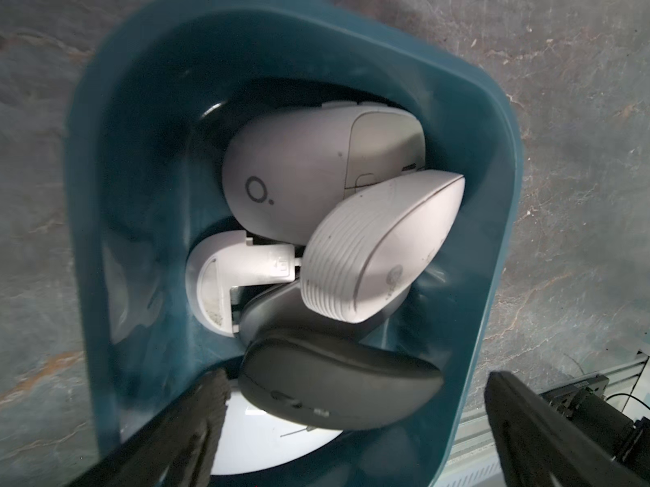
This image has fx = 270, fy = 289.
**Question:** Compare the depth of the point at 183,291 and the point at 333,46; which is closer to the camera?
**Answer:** Of the point at 333,46 and the point at 183,291, the one nearer the lens is the point at 333,46.

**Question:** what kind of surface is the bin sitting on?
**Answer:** grey marbled stone-like surface

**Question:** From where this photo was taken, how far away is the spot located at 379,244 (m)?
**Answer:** The distance between the lens and the spot located at 379,244 is 0.101m.

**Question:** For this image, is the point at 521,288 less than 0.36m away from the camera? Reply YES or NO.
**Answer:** YES.

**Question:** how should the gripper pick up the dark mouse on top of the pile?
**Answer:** grip gently across its sides, avoid pressing the buttons

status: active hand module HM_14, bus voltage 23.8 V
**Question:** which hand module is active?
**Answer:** HM_14

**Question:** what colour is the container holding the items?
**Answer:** dark teal blue

